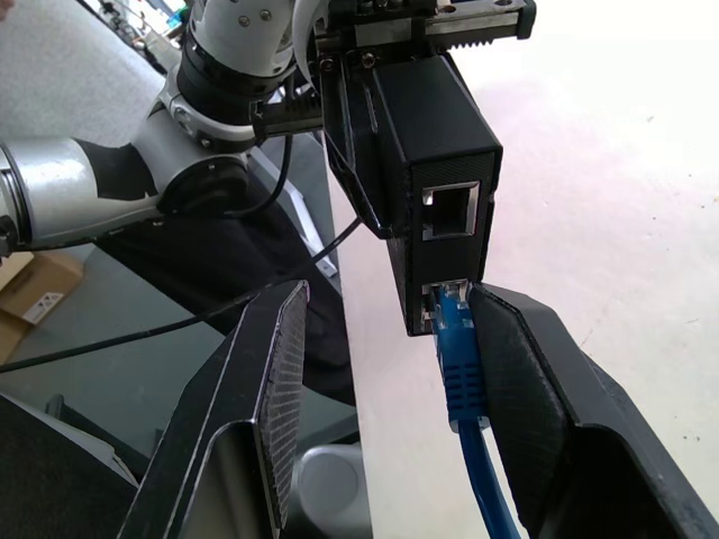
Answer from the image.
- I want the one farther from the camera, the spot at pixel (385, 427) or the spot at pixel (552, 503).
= spot at pixel (385, 427)
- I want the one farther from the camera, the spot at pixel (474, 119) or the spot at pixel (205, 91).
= spot at pixel (205, 91)
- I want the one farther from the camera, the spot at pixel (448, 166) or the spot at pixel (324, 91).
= spot at pixel (324, 91)
